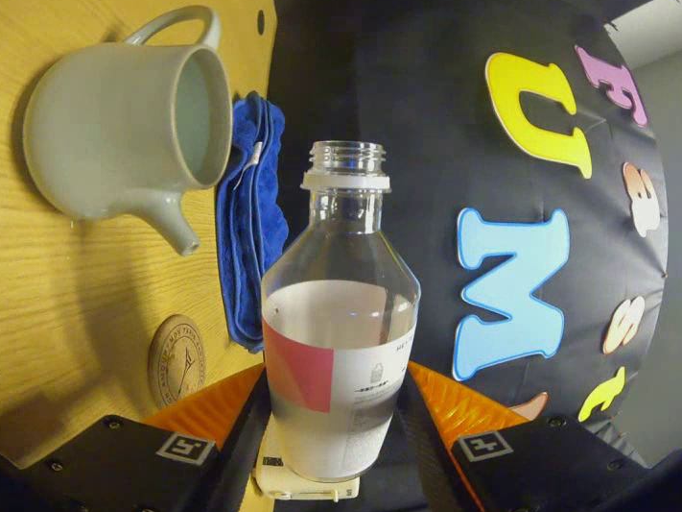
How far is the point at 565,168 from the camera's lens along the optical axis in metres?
0.537

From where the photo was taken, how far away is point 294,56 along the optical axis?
50.1 centimetres

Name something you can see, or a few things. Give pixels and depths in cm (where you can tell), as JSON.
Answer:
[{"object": "round coaster", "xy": [176, 358], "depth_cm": 16.2}, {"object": "clear water bottle", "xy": [341, 301]}, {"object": "teapot", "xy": [129, 133], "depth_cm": 5.8}]

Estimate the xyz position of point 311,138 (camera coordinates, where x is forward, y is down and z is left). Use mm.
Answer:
(509, -235, 52)

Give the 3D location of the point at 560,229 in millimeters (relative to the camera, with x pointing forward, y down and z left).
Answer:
(540, -54, -474)

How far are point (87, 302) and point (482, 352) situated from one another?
617mm

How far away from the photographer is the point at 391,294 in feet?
0.333

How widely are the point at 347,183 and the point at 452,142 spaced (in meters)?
0.513

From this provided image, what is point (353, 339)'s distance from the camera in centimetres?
9.7

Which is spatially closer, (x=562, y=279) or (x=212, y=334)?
(x=212, y=334)

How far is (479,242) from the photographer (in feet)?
1.717

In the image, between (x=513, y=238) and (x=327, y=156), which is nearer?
(x=327, y=156)

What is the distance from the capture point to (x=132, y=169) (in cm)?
6.5

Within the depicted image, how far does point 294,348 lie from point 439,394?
63mm

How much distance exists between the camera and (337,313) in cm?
9.7

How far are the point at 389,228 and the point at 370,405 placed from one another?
1.416ft

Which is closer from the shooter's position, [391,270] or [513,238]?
[391,270]

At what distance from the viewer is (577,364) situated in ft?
1.865
